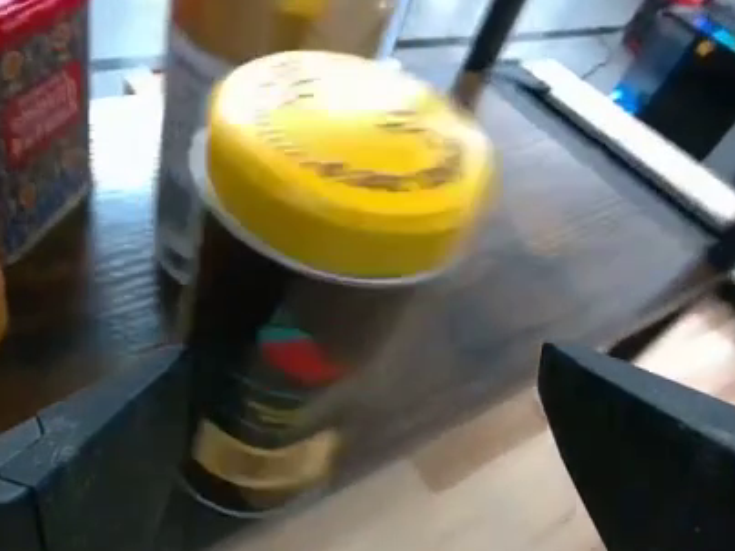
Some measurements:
Operator: What's the spatial distance between the point at <214, 371> and the point at <670, 70>, in inches? A rough figure will do.
Robot: 88 inches
Operator: Tell me how far into the scene the point at <148, 466> sits, measured from the camera. I need it in inches. A rough figure will do.
Robot: 3 inches
Operator: What's the distance to the point at <670, 70> from the camera position, in inches? A rough figure will do.
Robot: 79 inches
Operator: which one is more distant the point at <165, 154> or the point at <644, 520>
Robot: The point at <165, 154>
Operator: Depth to the point at <214, 371>, please. I need it in inches. A rough figure will do.
Robot: 5 inches
